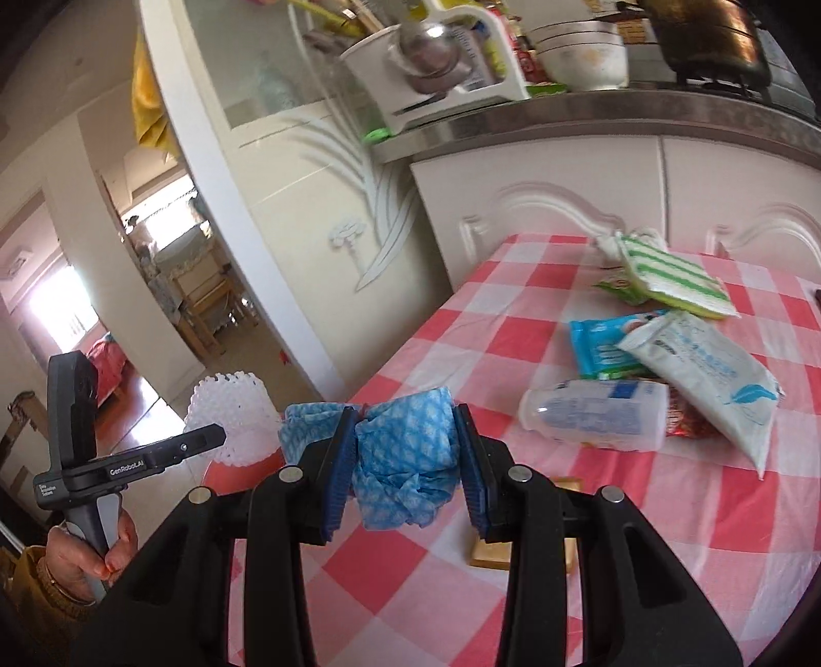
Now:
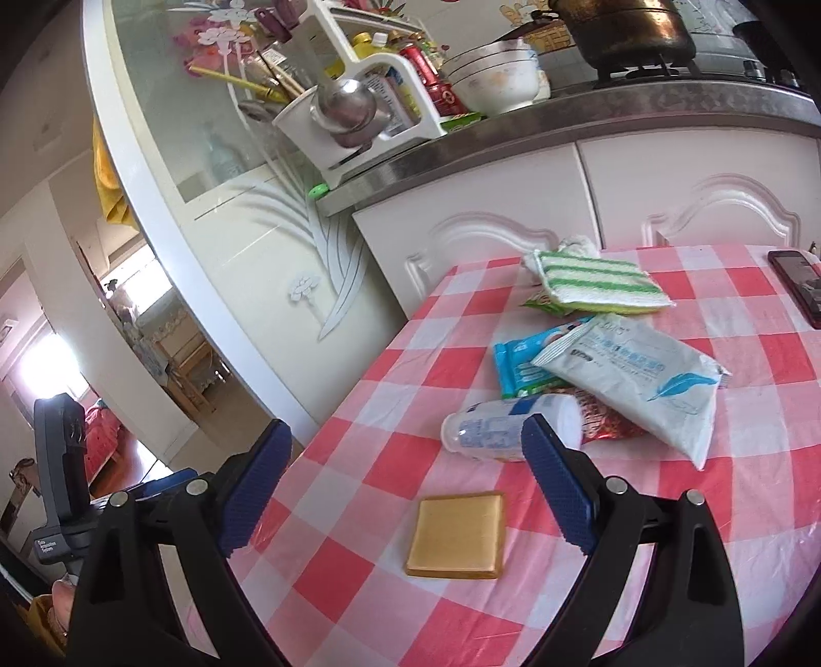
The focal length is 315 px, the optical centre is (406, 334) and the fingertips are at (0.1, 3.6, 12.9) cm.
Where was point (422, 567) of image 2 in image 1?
[488, 558]
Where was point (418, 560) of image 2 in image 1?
[485, 550]
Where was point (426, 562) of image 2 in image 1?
[494, 553]
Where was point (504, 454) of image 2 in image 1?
[595, 439]
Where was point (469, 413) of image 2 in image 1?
[559, 390]
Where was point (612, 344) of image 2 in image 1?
[690, 342]
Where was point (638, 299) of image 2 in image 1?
[711, 303]
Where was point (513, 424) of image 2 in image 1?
[613, 408]
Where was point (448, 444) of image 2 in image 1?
[526, 420]
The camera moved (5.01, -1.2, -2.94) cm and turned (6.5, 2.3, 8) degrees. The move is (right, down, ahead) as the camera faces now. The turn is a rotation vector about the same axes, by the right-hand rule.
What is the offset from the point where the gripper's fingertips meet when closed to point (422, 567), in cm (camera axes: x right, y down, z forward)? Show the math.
Match in image 1: (488, 558)
Lens distortion: too large to triangulate
Depth ≈ 15.6 cm
Right of the camera ≈ 1.0 cm
Down from the camera ≈ 14.5 cm
Offset = (right, down, depth) − fingertips = (1.0, 14.5, 15.6) − (0.1, 3.6, 12.9) = (0.9, 10.9, 2.7) cm
Between the fingers? no
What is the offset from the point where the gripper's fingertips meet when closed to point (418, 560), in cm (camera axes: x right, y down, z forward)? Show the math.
Match in image 1: (485, 550)
Lens distortion: too large to triangulate
Depth ≈ 16.2 cm
Right of the camera ≈ 0.8 cm
Down from the camera ≈ 14.4 cm
Offset = (right, down, depth) − fingertips = (0.8, 14.4, 16.2) − (0.1, 3.6, 12.9) = (0.7, 10.8, 3.3) cm
Between the fingers? no
